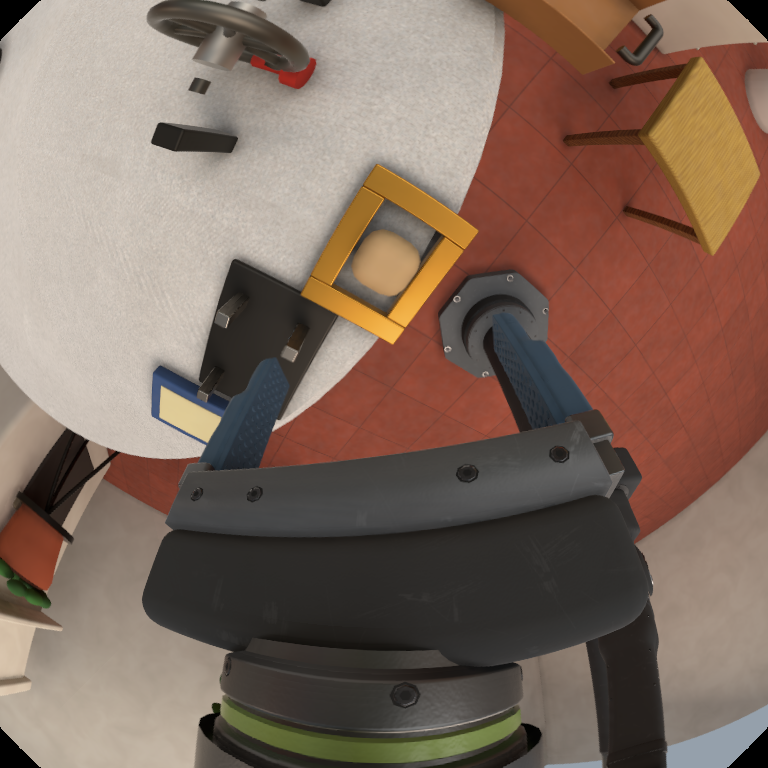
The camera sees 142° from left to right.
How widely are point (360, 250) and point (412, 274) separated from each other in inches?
2.14

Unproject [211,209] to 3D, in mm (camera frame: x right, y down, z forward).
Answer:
(-189, -191, 266)

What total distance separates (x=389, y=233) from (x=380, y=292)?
2.30 inches

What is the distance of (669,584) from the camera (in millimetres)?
2240

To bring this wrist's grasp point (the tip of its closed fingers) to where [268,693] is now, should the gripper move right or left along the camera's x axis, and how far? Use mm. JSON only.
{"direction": "left", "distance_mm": 16}

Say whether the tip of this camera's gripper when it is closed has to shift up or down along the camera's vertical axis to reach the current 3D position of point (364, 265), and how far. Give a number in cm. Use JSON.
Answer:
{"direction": "up", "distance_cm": 9.3}

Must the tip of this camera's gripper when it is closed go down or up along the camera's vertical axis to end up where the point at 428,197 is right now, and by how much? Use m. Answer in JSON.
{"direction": "up", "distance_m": 0.159}

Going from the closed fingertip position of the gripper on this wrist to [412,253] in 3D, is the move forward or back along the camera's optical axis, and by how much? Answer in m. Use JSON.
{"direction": "forward", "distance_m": 0.115}

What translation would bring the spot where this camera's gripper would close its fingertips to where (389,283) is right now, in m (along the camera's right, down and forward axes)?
(0.006, -0.078, 0.126)

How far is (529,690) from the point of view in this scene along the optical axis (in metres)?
2.69

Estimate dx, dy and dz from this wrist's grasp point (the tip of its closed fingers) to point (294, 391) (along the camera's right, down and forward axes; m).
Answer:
(-0.120, 0.026, 0.252)

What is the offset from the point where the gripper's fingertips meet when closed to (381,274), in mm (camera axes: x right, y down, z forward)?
(-2, -85, 120)

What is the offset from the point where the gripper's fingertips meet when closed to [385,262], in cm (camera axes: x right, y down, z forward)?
(0.2, -9.4, 11.3)

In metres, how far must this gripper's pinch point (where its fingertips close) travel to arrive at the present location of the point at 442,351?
1.15

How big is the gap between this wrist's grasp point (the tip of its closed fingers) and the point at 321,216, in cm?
20.9

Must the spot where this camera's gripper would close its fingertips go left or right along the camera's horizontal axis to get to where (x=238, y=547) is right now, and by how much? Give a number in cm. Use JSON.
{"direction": "left", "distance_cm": 3.1}

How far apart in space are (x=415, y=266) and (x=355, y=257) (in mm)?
58

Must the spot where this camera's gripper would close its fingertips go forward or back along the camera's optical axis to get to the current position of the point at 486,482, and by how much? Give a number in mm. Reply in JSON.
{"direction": "back", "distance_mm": 96}

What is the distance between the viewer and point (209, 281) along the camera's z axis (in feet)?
1.04

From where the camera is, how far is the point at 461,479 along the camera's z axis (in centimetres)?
6.0
